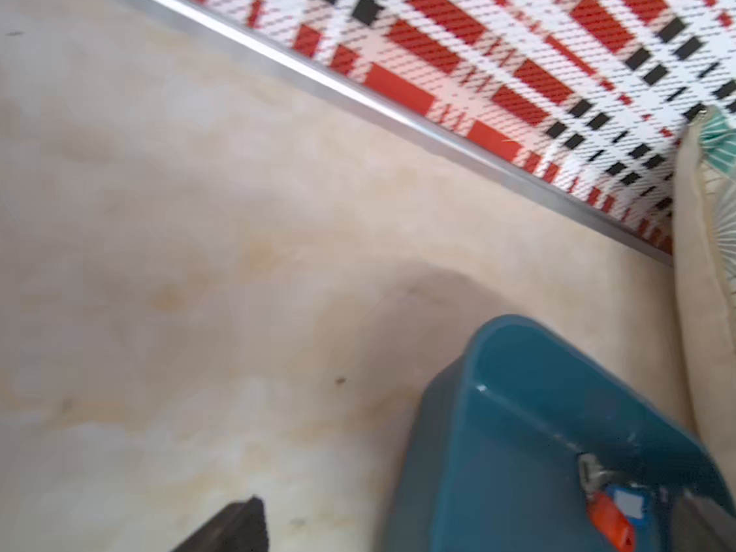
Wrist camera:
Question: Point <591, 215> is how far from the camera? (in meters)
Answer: about 0.508 meters

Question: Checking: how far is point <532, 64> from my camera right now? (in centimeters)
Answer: about 38.2 centimeters

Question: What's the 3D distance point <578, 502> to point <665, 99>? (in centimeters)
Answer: about 37.5 centimeters

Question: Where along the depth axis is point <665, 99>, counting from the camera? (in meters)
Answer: about 0.399 meters

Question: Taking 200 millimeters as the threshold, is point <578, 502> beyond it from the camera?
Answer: yes

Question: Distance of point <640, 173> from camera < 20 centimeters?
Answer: no

